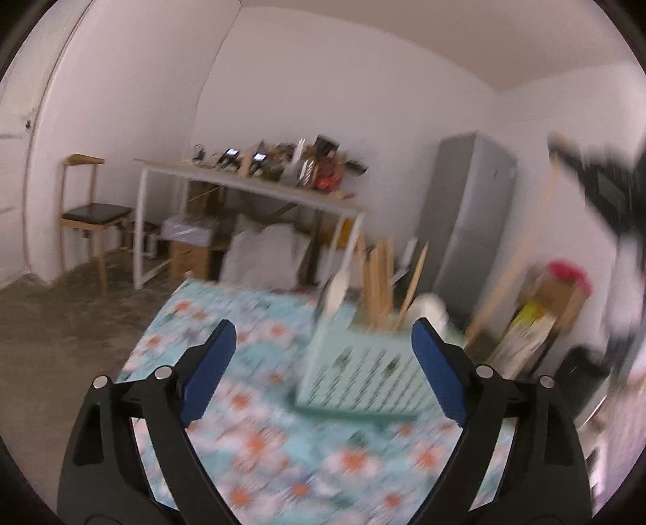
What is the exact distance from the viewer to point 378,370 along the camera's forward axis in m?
0.249

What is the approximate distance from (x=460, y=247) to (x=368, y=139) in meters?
1.284

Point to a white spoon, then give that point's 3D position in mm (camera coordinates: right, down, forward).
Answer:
(337, 290), at (14, 35, 260)

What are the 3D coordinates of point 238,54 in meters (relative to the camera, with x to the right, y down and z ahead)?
(-0.892, -2.102, 1.820)

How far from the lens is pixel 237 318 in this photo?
0.387 meters

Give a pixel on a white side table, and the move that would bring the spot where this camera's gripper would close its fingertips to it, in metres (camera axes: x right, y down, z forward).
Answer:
[250, 185], offset (-0.323, -0.346, 0.882)

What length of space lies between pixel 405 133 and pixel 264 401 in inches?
98.93

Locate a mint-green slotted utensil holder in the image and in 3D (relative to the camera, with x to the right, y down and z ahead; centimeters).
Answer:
(364,376), at (4.4, 13.3, 25.1)

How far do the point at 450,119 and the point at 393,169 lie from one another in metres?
0.950

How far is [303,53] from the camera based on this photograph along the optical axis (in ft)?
6.146

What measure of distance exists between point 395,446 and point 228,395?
0.685ft

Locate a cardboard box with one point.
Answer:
(545,306)

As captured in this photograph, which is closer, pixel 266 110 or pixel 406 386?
pixel 406 386

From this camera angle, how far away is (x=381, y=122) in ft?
6.912

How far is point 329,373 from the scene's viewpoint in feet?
0.810

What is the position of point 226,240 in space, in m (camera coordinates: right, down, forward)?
(-0.587, -0.099, 1.400)

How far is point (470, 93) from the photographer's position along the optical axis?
2.046 metres

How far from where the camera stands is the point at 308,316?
46.2 cm

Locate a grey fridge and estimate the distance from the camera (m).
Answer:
[467,209], 1.775 m

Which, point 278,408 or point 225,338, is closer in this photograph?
point 225,338

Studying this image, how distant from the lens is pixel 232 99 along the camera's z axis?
76.87 inches

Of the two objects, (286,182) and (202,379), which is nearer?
(202,379)

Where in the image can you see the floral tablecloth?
[259, 445]
